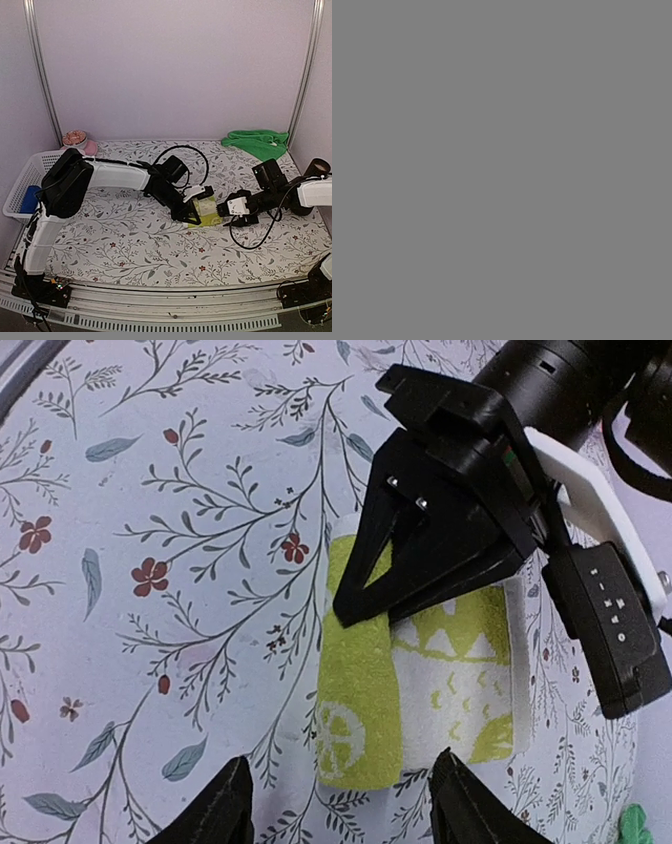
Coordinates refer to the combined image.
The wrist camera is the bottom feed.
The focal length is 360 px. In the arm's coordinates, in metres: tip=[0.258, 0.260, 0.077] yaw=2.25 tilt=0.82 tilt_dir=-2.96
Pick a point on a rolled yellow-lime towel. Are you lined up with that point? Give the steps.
Rolled yellow-lime towel: at (360, 676)
Spot straight below the gripper: (272, 739)
Offset right in the image ≈ 0.027 m
Offset up in the image ≈ 0.029 m
Image right, in the arm's axes = (cos(yaw), sin(yaw)) = (cos(2.25), sin(2.25)) = (-0.628, 0.778)
Image up, in the arm's axes = (-sin(yaw), cos(yaw)) = (-0.778, -0.628)
Move = offset right · image right + offset up · image up = 0.027 · (-0.628, 0.778) + 0.029 · (-0.778, -0.628) = (-0.040, 0.003) m
Goal = tip + move = (0.258, 0.260) + (-0.040, 0.003) = (0.218, 0.263) m
Length of the move = √((-0.040)² + 0.003²) = 0.040 m
Lined up (within 0.02 m)? 0.040 ≥ 0.02, so no
